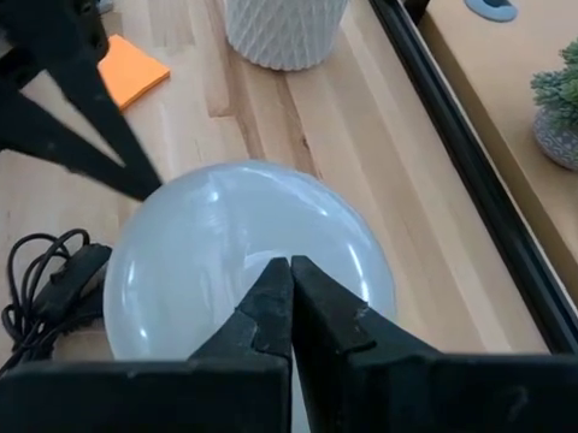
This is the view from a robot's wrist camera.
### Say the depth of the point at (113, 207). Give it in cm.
~30.0cm

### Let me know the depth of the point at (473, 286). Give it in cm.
~33.5cm

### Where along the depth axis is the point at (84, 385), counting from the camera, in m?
~0.033m

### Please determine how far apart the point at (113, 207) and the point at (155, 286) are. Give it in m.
~0.206m

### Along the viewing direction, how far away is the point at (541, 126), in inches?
~16.2in

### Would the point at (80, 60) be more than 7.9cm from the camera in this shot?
Yep

